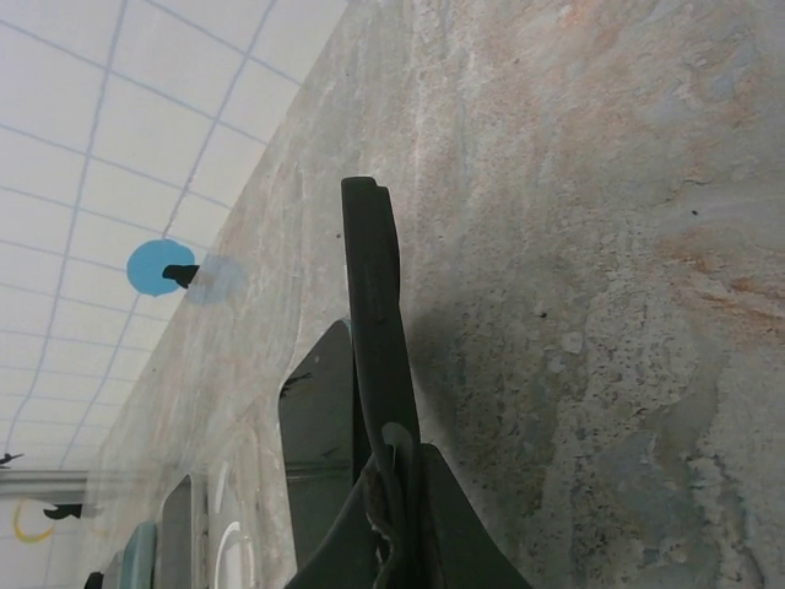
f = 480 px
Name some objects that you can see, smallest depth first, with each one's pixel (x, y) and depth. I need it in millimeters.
clear plastic container: [234, 524]; 268 mm
light blue container: [139, 556]; 391 mm
blue round wall hook: [163, 265]; 487 mm

